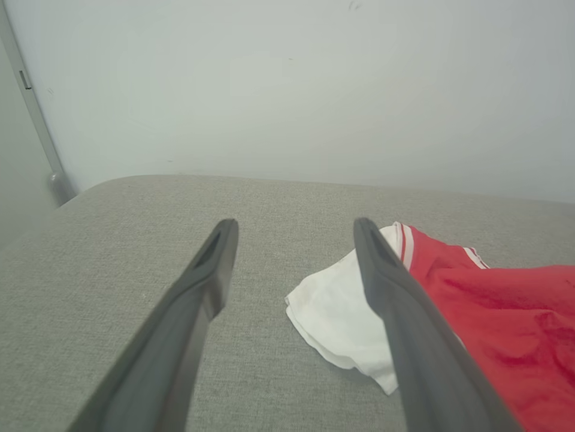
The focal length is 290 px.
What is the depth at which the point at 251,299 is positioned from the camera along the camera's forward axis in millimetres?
253

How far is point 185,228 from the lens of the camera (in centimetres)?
34.0

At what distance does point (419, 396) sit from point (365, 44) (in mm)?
584

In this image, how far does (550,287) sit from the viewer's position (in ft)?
0.696

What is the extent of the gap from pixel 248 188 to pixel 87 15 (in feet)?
1.494

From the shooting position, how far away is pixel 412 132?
588 mm

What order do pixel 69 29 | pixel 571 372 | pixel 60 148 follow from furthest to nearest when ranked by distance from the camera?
1. pixel 60 148
2. pixel 69 29
3. pixel 571 372

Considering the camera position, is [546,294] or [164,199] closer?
[546,294]

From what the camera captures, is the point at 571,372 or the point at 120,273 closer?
the point at 571,372

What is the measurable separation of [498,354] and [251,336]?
17.2 centimetres

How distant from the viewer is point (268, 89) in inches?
22.54

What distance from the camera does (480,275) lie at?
0.232 m

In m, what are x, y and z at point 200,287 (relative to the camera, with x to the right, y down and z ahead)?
(-0.022, 0.018, 0.077)

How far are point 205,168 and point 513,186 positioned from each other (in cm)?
70.6

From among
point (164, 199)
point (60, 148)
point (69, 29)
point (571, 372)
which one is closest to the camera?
point (571, 372)

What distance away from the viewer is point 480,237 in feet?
1.087

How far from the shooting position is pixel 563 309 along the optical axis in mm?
204

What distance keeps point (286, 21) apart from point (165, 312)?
57.0 cm

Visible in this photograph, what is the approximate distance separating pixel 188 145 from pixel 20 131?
33.2 cm

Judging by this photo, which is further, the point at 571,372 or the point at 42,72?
the point at 42,72

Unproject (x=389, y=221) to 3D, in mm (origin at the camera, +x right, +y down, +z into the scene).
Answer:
(125, 7, 355)

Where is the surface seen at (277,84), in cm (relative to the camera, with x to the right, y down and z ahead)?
(-1.9, -25.5, 56.6)

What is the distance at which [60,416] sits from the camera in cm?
18.4
